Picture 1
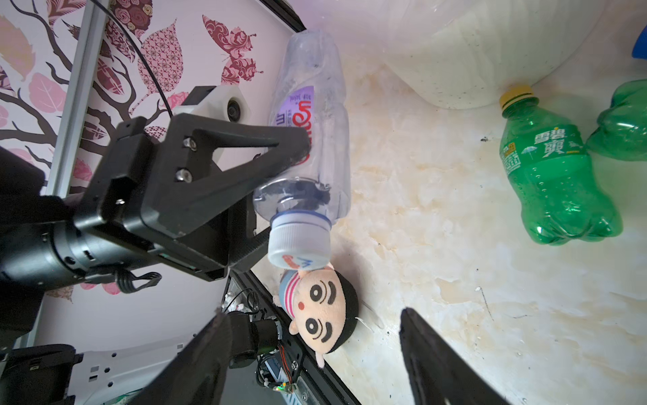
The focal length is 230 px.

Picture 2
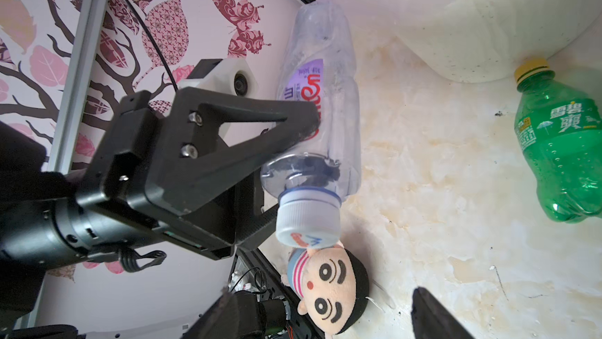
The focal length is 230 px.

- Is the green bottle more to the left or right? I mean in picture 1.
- right
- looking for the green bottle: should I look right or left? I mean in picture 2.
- right
